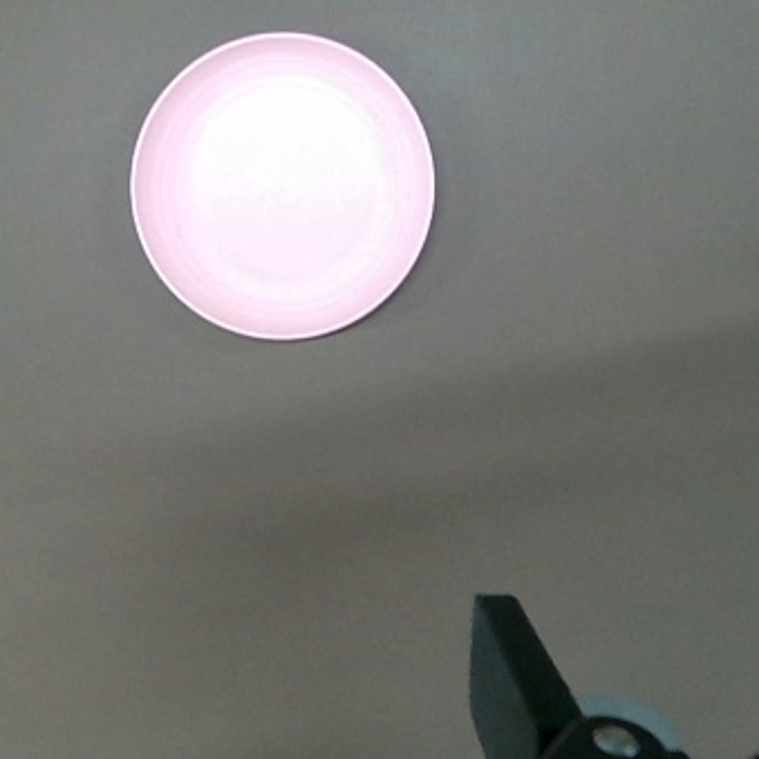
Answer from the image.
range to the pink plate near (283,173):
57.6 cm
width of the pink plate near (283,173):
19.5 cm
